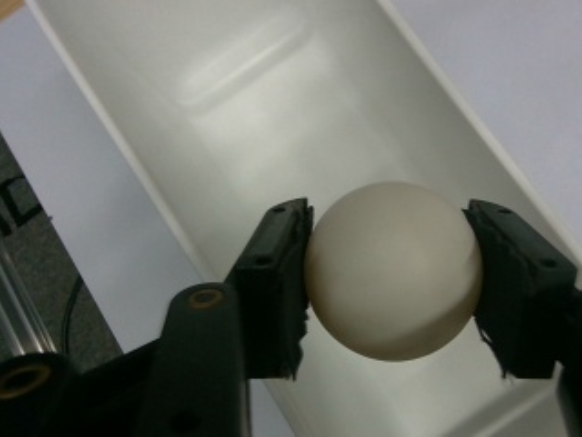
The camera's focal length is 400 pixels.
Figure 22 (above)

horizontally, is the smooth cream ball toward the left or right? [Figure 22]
right
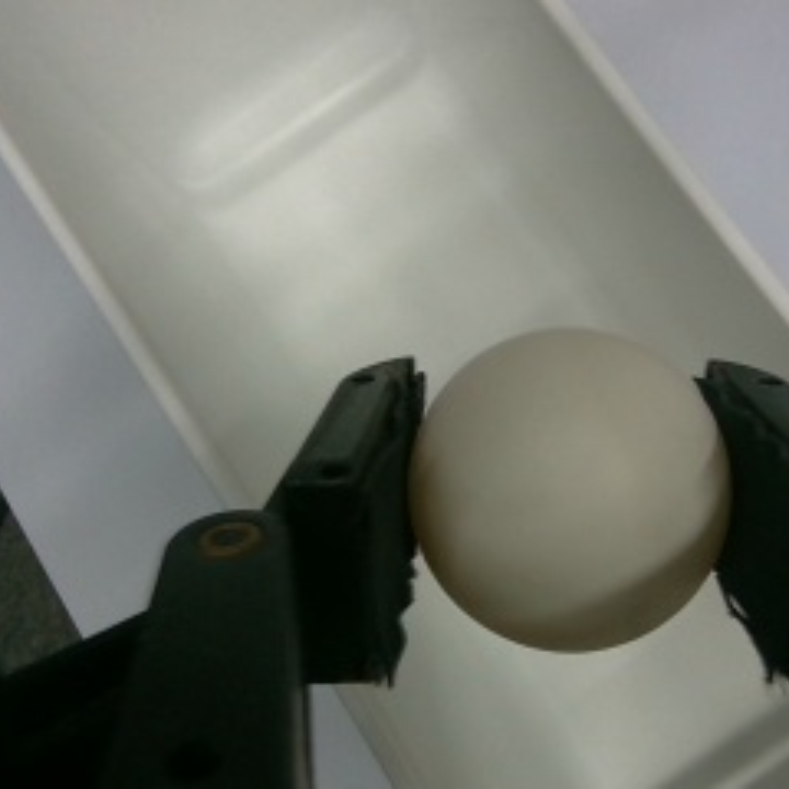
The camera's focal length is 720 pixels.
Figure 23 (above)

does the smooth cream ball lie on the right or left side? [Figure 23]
right
